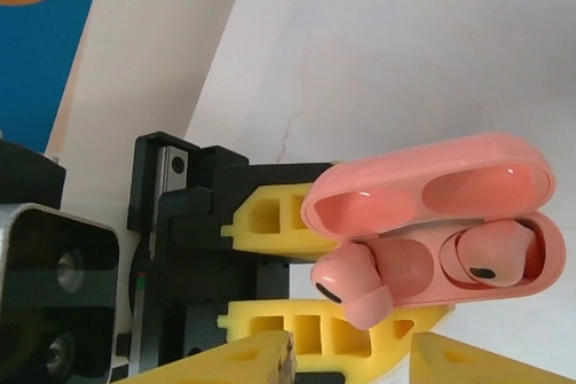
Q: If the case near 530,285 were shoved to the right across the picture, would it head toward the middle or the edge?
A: The edge.
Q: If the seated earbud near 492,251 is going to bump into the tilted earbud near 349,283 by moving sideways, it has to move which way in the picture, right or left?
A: Left.
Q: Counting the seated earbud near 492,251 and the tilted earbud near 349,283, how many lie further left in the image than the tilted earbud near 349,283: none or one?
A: None.
